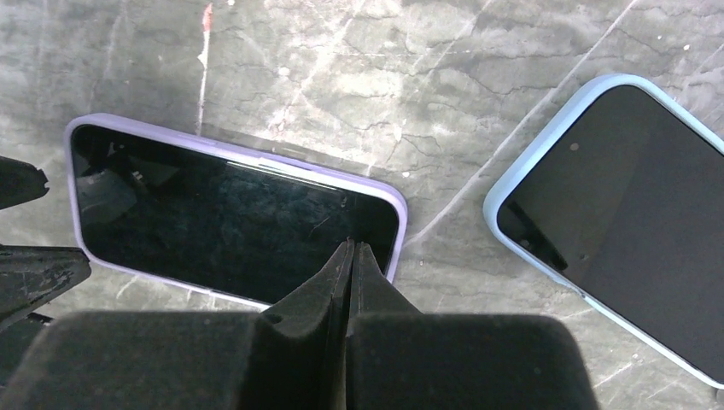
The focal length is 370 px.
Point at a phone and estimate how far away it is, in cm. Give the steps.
Location: (209, 215)
Opposite edges: (68, 182), (396, 263)
Span in the image = √((396 − 68)² + (263 − 182)²) = 338 px
Physical span ≈ 15.4 cm
Distance from the camera = focal length × physical span ÷ span in the image = 370 × 15.4 ÷ 338 = 16.9 cm
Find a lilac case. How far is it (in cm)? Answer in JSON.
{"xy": [290, 166], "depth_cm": 15.6}
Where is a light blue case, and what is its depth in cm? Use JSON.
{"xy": [602, 83], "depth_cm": 12.6}
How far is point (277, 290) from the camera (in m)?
0.180
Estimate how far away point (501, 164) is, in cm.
15.3
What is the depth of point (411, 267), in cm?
17.6
